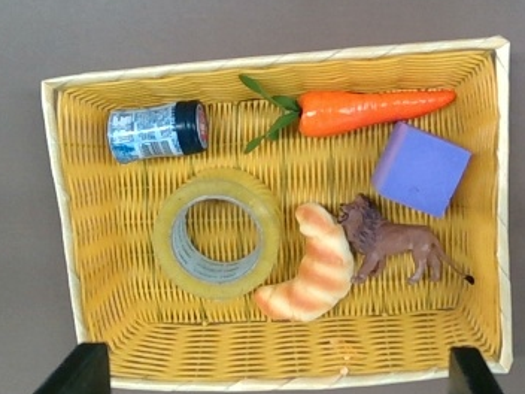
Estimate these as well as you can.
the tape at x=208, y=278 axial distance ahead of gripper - 350 mm
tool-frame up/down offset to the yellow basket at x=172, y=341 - down: 168 mm
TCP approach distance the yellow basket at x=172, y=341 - 374 mm
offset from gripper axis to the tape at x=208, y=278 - left: 90 mm, then down: 97 mm
